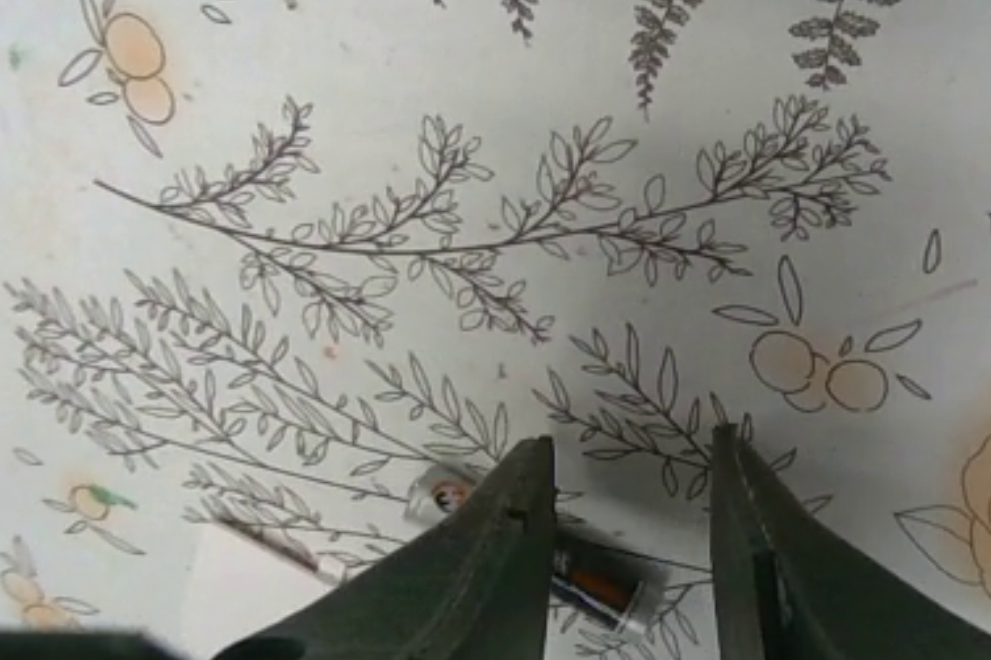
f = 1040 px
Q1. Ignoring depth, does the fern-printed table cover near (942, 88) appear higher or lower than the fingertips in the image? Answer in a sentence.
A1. The fern-printed table cover near (942, 88) is higher in the image.

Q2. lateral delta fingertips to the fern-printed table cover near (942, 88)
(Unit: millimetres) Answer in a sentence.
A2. The left/right displacement of the fern-printed table cover near (942, 88) relative to the tool tip is 37 millimetres right.

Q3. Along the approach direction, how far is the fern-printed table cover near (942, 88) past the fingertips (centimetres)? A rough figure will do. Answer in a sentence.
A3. The fingertips would draw level with the fern-printed table cover near (942, 88) after a forward move of 2 centimetres.

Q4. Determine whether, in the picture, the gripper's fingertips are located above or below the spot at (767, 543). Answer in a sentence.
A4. In the picture, the gripper's fingertips are above the spot at (767, 543).

